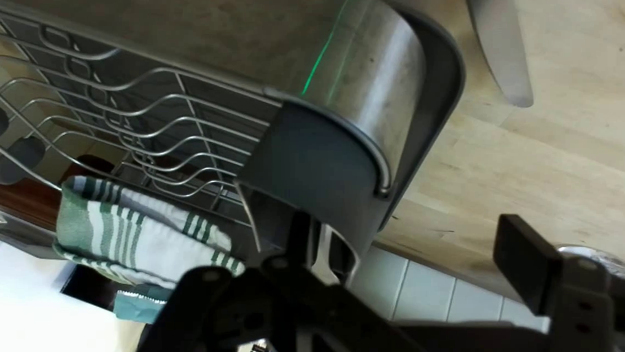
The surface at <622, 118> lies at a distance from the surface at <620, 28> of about 7.0 cm.
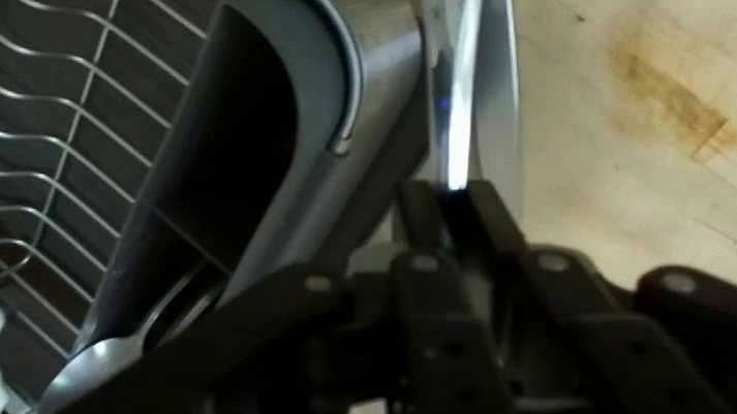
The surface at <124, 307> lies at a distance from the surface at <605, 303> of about 27.8 cm.
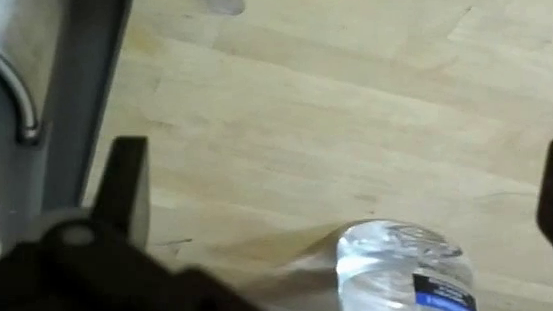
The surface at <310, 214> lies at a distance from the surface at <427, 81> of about 14.7 cm.
